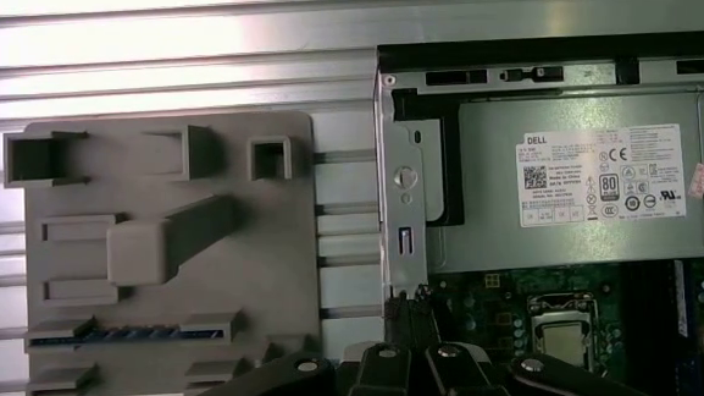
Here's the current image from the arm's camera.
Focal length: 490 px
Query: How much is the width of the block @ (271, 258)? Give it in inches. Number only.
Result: 8.7
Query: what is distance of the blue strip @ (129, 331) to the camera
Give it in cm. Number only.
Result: 35.1
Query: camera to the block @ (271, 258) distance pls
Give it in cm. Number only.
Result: 36.5
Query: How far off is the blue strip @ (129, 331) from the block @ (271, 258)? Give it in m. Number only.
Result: 0.114
